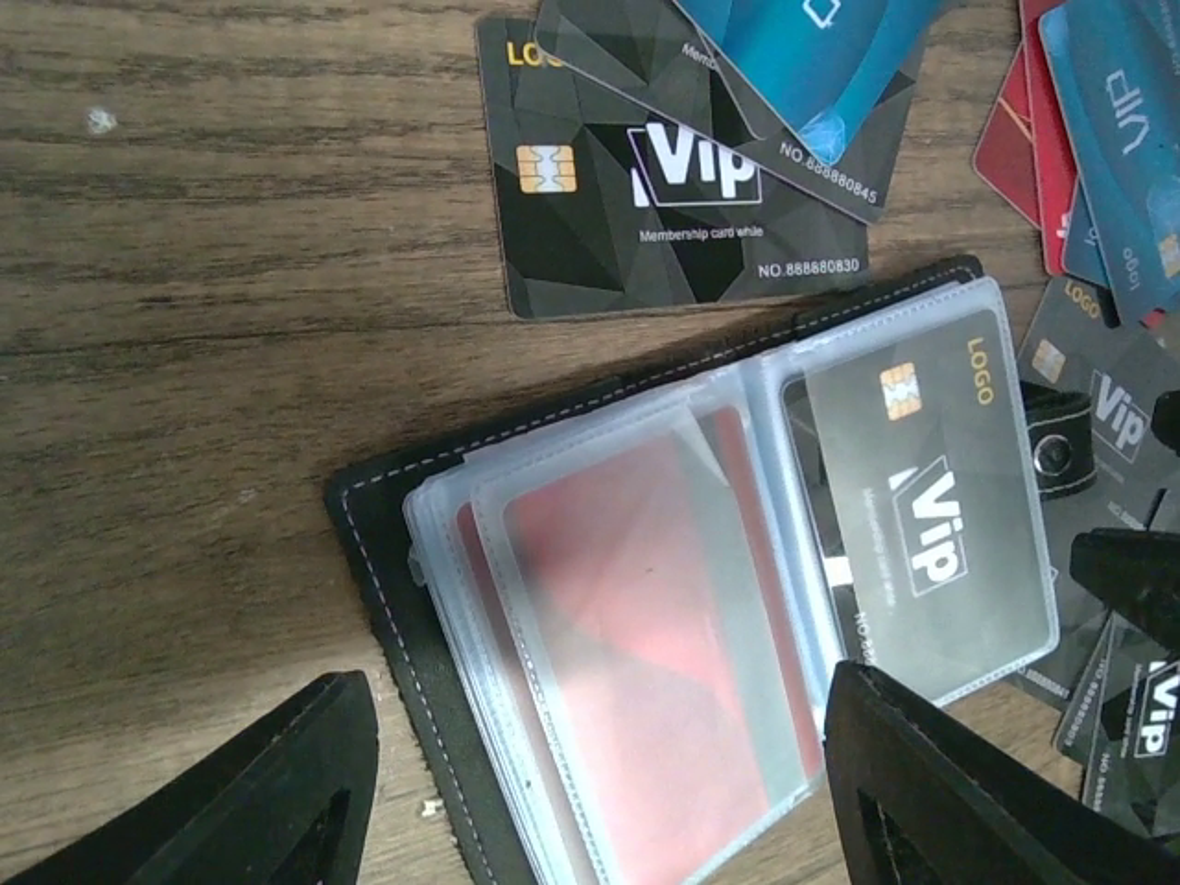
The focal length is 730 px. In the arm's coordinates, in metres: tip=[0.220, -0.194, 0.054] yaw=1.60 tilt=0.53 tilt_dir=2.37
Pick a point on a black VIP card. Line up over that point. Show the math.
Black VIP card: pixel (637, 47)
Where the gripper would land: (529, 638)
Gap right in the picture ≈ 0.027 m
Gap up in the picture ≈ 0.108 m
Picture right, in the arm's axes = (cos(yaw), sin(yaw)) = (cos(1.60), sin(1.60)) = (-0.029, 1.000)
Picture up, in the arm's axes = (-sin(yaw), cos(yaw)) = (-1.000, -0.029)
Move = gap right · picture right + gap up · picture up = 0.027 · (-0.029, 1.000) + 0.108 · (-1.000, -0.029) = (-0.109, 0.024) m
Goal = tip + move = (0.220, -0.194) + (-0.109, 0.024) = (0.111, -0.170) m
Length of the move = √((-0.109)² + 0.024²) = 0.112 m
Already lined up (within 0.02 m)? 0.112 ≥ 0.02, so no
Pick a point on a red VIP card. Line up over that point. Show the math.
Red VIP card: pixel (1005, 165)
Where the gripper would land: (529, 638)
Gap right in the picture ≈ 0.129 m
Gap up in the picture ≈ 0.097 m
Picture right, in the arm's axes = (cos(yaw), sin(yaw)) = (cos(1.60), sin(1.60)) = (-0.029, 1.000)
Picture up, in the arm's axes = (-sin(yaw), cos(yaw)) = (-1.000, -0.029)
Move = gap right · picture right + gap up · picture up = 0.129 · (-0.029, 1.000) + 0.097 · (-1.000, -0.029) = (-0.101, 0.126) m
Goal = tip + move = (0.220, -0.194) + (-0.101, 0.126) = (0.119, -0.068) m
Length of the move = √((-0.101)² + 0.126²) = 0.161 m
Already lined up (within 0.02 m)? 0.161 ≥ 0.02, so no
